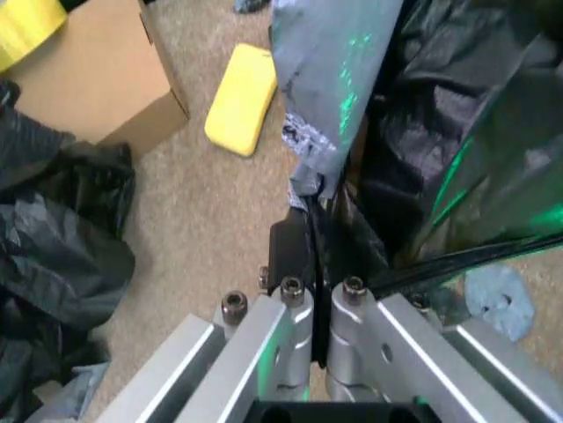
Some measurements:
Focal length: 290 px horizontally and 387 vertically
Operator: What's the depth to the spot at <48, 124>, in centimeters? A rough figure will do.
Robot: 36 centimeters.
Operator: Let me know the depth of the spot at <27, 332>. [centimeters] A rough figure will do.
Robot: 28 centimeters.
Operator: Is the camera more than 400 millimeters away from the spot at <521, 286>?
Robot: No.
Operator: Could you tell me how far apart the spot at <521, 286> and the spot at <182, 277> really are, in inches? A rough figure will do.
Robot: 15 inches.
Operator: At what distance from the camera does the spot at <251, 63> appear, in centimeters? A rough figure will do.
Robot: 38 centimeters.
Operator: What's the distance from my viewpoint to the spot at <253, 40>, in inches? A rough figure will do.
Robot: 17 inches.
